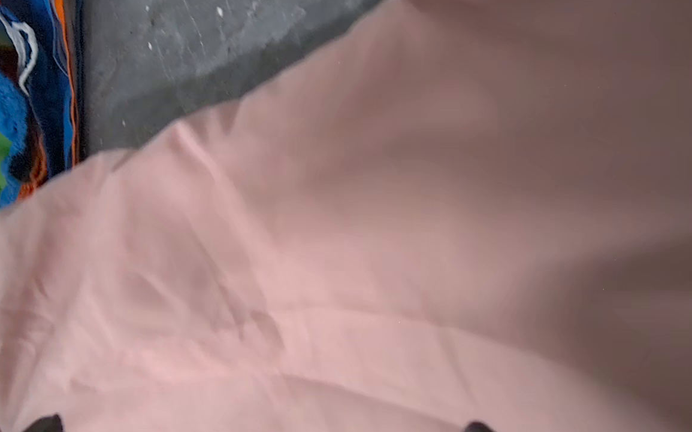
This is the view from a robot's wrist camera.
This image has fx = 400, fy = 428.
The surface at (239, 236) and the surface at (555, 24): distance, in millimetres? 119
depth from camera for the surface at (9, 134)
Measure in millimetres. 322
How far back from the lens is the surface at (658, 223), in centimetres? 12.1
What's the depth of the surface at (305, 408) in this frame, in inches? 6.4
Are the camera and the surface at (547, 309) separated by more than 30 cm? no
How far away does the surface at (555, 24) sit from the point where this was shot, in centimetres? 13.0
